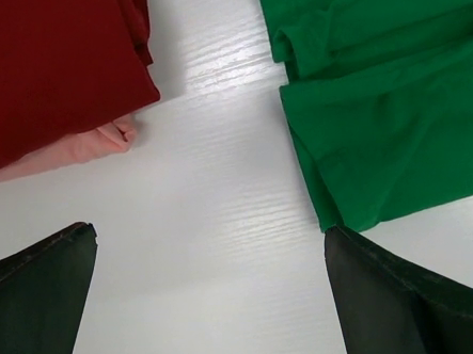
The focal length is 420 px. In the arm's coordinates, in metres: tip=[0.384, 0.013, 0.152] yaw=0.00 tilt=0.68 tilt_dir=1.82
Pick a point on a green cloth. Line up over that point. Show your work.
Green cloth: pixel (415, 30)
Where the gripper would land: (257, 161)
Error right in the image ≈ 0.091 m
Error up in the image ≈ 0.079 m
Image right, in the arm's axes = (cos(yaw), sin(yaw)) = (cos(0.00), sin(0.00)) = (1.000, 0.000)
Image up, in the arm's axes = (-sin(yaw), cos(yaw)) = (0.000, 1.000)
Move = error right × image right + error up × image up = 0.091 × (1.000, 0.000) + 0.079 × (0.000, 1.000) = (0.091, 0.079) m
Goal = tip + move = (0.384, 0.013) + (0.091, 0.079) = (0.475, 0.092) m
Distance to move = √(0.091² + 0.079²) = 0.121 m
Lined up before the move (within 0.02 m)? 0.121 ≥ 0.02, so no
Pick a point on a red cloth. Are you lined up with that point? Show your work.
Red cloth: pixel (10, 57)
Where the gripper would land: (257, 161)
Error right in the image ≈ -0.127 m
Error up in the image ≈ 0.066 m
Image right, in the arm's axes = (cos(yaw), sin(yaw)) = (cos(0.00), sin(0.00)) = (1.000, 0.000)
Image up, in the arm's axes = (-sin(yaw), cos(yaw)) = (0.000, 1.000)
Move = error right × image right + error up × image up = -0.127 × (1.000, 0.000) + 0.066 × (0.000, 1.000) = (-0.127, 0.066) m
Goal = tip + move = (0.384, 0.013) + (-0.127, 0.066) = (0.257, 0.079) m
Distance to move = √((-0.127)² + 0.066²) = 0.143 m
Lined up (within 0.02 m)? 0.143 ≥ 0.02, so no
